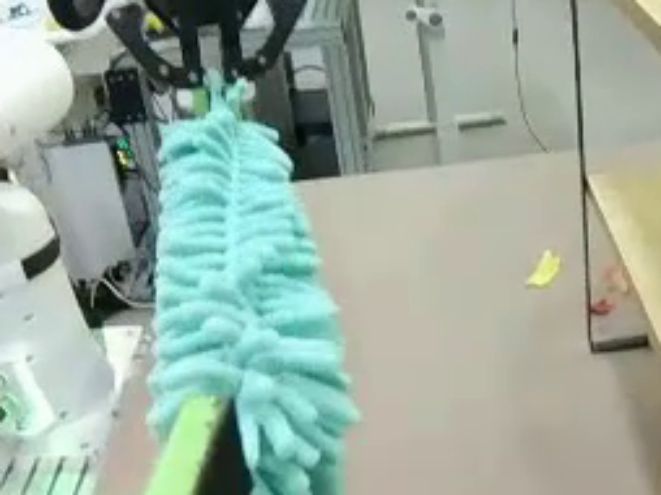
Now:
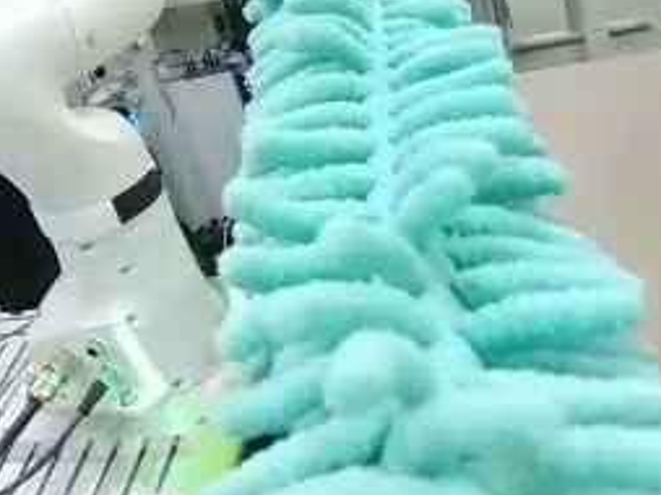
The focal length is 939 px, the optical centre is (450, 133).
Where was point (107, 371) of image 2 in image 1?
[7, 400]
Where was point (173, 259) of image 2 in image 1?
[65, 311]
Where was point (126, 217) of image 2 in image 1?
[30, 275]
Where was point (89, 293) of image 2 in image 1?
out of view
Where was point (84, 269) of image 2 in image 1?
out of view
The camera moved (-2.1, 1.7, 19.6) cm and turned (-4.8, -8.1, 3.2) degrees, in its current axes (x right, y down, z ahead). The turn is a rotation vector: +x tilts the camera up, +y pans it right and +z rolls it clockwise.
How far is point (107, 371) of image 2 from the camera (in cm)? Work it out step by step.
Same point in image 1: (7, 400)
Lens distortion: too large to triangulate
Depth ≈ 76.9 cm
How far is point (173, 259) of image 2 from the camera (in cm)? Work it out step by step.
Same point in image 1: (65, 311)
Lens distortion: too large to triangulate
Depth ≈ 79.0 cm
